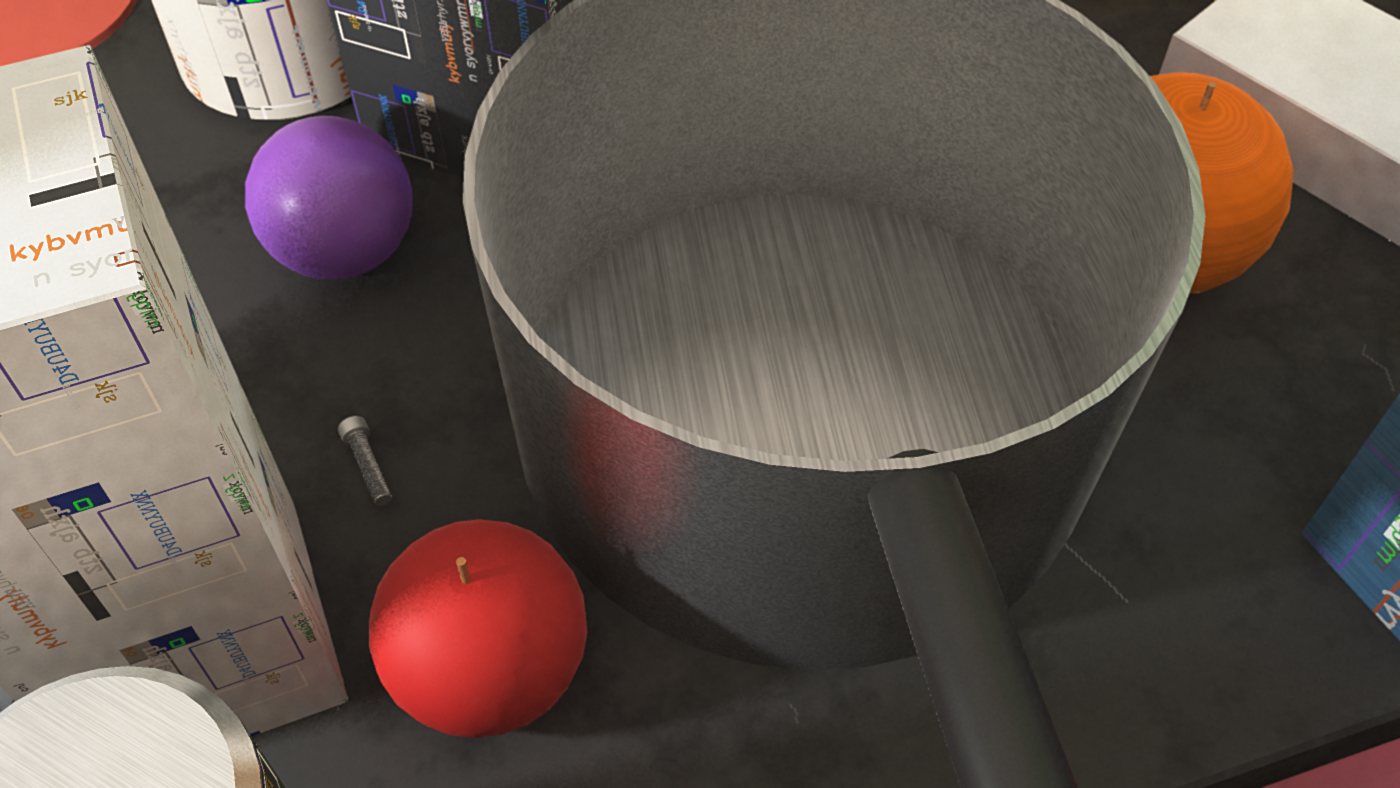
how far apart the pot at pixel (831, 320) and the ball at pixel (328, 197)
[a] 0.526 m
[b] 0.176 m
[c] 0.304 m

b

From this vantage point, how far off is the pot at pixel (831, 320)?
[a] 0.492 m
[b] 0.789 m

a

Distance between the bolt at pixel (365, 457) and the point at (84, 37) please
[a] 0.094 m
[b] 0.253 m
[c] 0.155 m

b

